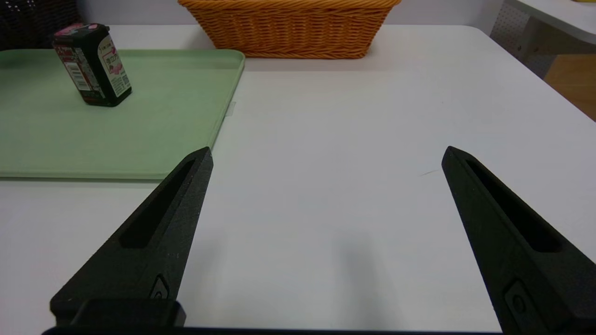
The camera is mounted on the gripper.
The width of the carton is 2 inches.
